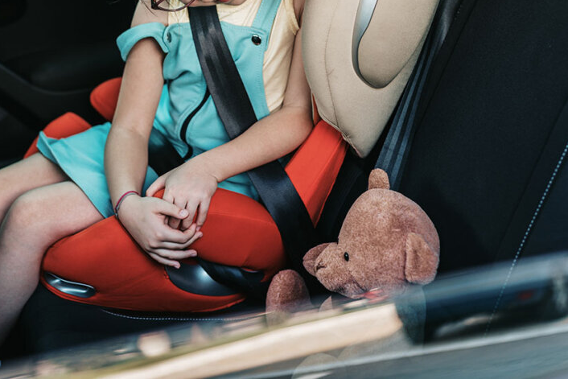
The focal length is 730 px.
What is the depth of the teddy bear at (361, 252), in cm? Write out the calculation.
Edges: (389, 178), (267, 312)
True span ≈ 24.9 cm
Span in the image = sqrt((389 - 267)^2 + (312 - 178)^2) = 181 px
Depth = focal length * true span / span in the image = 730 * 24.9 / 181 = 100.4 cm
